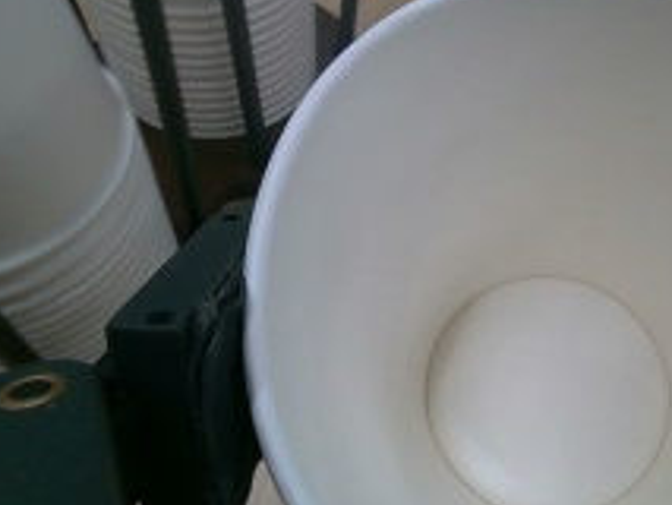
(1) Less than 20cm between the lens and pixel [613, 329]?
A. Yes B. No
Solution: A. Yes
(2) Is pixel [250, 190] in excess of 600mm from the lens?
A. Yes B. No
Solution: B. No
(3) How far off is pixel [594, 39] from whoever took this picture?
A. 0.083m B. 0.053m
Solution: A. 0.083m
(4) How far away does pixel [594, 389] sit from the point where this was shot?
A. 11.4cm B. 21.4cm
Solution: A. 11.4cm
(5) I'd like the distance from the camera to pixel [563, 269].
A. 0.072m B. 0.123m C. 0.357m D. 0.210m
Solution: B. 0.123m
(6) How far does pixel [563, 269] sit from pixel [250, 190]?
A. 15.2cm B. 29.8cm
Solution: A. 15.2cm
